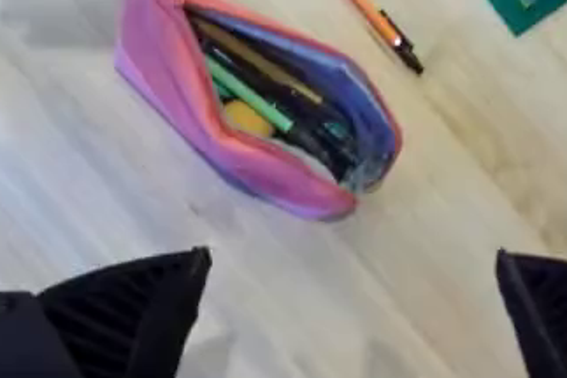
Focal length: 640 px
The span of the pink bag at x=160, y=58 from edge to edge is 10.6 cm.
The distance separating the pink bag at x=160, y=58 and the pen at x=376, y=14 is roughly 19.5 cm.
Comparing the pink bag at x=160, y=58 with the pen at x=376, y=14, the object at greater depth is the pen.
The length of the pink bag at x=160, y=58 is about 21.7 cm.
